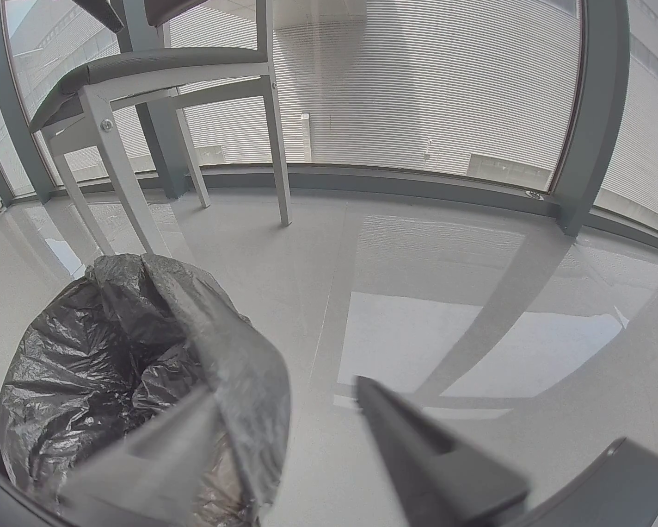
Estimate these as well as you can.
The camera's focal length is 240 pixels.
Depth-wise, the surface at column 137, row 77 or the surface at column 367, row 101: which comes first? surface at column 137, row 77
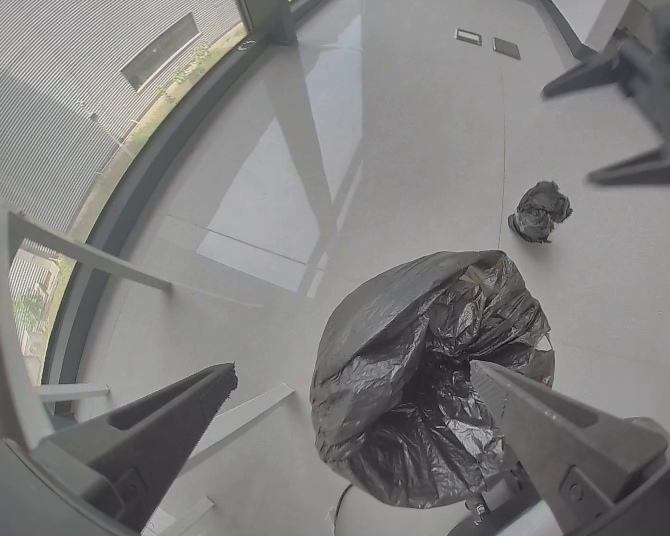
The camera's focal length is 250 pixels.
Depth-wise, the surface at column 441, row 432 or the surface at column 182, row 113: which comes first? surface at column 441, row 432
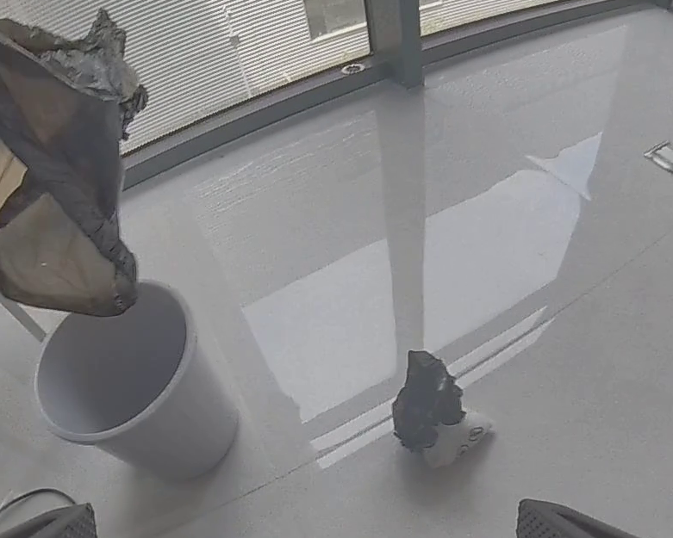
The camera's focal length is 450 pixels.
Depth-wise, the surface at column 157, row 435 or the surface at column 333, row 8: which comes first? surface at column 157, row 435
